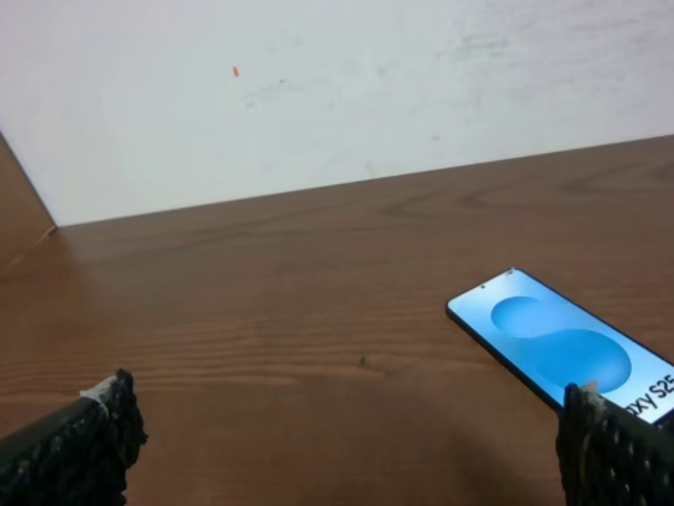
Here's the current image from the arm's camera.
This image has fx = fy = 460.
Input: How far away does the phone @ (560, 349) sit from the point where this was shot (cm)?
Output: The depth is 29.6cm.
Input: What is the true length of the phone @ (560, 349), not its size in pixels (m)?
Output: Maybe 0.155m.
